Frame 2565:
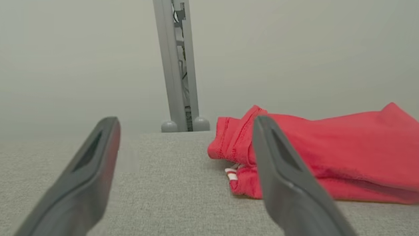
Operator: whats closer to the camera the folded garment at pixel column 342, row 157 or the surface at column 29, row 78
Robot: The folded garment at pixel column 342, row 157
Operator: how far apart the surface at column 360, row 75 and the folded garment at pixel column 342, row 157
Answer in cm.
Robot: Roughly 45.3 cm
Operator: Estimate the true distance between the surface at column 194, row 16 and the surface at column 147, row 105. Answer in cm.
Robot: Roughly 22.5 cm
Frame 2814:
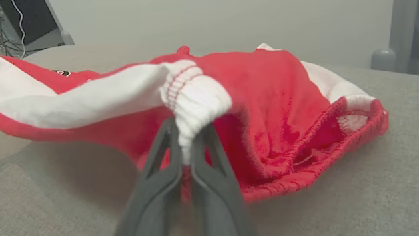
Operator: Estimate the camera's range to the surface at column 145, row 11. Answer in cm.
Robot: Roughly 83.3 cm
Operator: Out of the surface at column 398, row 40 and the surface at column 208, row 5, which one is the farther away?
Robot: The surface at column 208, row 5
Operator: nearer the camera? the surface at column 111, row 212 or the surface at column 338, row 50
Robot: The surface at column 111, row 212
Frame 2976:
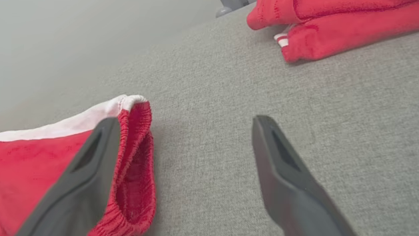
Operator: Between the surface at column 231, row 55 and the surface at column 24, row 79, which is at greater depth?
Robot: The surface at column 24, row 79
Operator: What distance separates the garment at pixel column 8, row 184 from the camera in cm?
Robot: Roughly 27.7 cm
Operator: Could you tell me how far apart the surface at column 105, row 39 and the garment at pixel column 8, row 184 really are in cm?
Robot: Roughly 53.5 cm
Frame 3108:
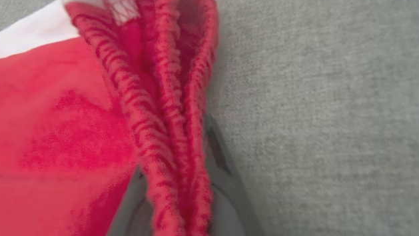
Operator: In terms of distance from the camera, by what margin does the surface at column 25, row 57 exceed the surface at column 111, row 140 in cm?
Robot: Roughly 4.4 cm
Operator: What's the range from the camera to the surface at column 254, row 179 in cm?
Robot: Roughly 9.4 cm
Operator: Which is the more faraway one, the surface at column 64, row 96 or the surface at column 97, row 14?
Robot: The surface at column 64, row 96
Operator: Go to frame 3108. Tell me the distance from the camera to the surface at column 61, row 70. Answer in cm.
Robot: Roughly 13.8 cm
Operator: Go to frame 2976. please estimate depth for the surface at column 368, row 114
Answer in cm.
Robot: Roughly 19.6 cm
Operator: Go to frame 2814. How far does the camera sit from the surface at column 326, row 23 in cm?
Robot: Roughly 61.8 cm
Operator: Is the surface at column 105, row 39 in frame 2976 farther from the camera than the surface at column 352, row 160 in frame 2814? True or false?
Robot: True
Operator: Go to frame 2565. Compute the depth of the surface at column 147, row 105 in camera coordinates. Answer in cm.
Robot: Roughly 74.4 cm
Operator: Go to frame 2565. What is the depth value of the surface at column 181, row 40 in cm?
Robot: Roughly 68.9 cm
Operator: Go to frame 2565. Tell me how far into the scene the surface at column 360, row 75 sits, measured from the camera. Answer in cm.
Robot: Roughly 70.9 cm
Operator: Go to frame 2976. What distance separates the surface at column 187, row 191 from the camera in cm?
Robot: Roughly 21.6 cm
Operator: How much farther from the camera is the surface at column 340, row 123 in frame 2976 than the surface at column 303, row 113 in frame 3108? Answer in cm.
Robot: 10.6 cm
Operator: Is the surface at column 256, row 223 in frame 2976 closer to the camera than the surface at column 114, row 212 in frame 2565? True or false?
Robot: True
